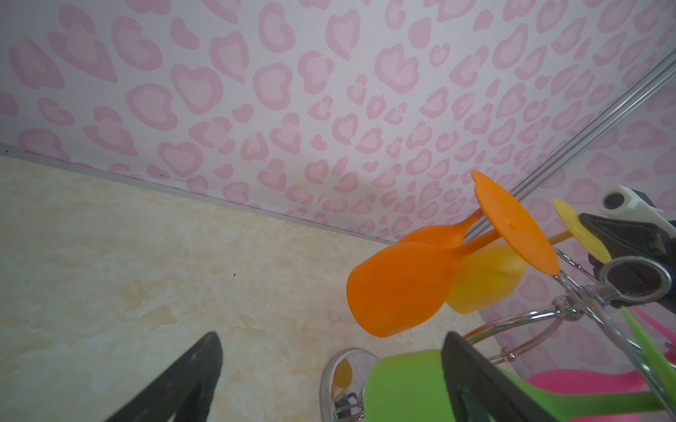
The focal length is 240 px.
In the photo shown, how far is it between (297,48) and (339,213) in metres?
0.38

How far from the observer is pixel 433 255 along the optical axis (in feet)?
0.71

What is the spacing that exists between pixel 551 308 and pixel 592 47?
2.057ft

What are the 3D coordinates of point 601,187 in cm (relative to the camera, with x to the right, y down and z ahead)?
(72.0, -5.7, 62.2)

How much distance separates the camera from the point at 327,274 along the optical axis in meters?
0.52

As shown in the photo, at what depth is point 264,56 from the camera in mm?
376

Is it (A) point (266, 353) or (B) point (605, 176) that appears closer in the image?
(A) point (266, 353)

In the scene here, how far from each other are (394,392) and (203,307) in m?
0.29

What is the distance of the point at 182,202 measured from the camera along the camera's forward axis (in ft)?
1.46

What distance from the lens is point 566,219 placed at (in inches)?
10.25

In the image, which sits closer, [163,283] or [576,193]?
[163,283]

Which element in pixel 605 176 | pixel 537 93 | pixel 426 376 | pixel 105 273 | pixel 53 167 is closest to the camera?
pixel 426 376

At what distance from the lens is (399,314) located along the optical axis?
0.768ft

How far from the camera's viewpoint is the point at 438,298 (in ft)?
0.73

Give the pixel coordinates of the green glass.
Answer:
(402, 387)

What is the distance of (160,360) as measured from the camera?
0.927 ft

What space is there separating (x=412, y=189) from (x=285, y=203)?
350 millimetres

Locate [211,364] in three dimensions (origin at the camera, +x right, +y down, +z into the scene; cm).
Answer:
(-4.3, 5.3, 8.8)
